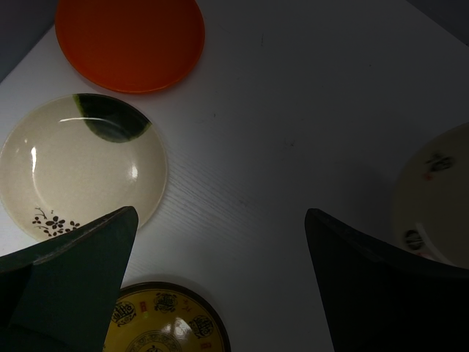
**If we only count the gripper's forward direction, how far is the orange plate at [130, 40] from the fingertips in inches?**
9.1 in

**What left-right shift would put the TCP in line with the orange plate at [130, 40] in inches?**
4.2 in left

